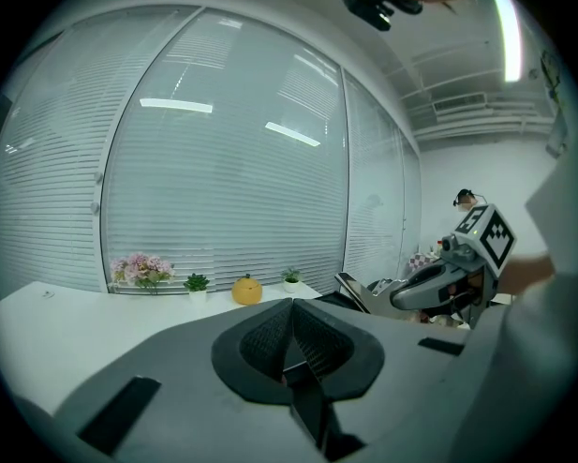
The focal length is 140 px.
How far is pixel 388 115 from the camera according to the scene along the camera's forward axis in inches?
39.39

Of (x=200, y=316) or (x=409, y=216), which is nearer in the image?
(x=200, y=316)

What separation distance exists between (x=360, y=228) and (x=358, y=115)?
79.5cm

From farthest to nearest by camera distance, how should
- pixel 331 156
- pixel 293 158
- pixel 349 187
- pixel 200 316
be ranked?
pixel 349 187 → pixel 331 156 → pixel 293 158 → pixel 200 316

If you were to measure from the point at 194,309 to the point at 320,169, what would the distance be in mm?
723

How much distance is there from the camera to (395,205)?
105.6 cm

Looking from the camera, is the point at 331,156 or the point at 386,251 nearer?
the point at 331,156

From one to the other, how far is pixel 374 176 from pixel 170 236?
1144 millimetres

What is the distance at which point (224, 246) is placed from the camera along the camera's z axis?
1.455 ft

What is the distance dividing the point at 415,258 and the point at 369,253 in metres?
1.137

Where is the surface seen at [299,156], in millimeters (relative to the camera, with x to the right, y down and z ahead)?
(44, -323, 563)

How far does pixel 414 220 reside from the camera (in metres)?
1.368

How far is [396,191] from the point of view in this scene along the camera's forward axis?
1.060 m

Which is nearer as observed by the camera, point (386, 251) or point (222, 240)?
point (222, 240)

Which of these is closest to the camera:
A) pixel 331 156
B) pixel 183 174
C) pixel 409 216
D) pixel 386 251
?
pixel 183 174

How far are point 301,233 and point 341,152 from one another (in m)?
0.513

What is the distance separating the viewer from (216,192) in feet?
1.369

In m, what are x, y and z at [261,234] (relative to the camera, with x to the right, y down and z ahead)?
(-0.099, 0.012, 0.508)

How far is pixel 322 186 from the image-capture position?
638mm

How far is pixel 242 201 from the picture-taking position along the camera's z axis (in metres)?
0.463

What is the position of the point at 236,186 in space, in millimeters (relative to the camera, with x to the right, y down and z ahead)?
(-176, -150, 448)

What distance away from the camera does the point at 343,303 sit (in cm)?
31.3

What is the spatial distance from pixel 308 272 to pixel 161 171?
0.678 m
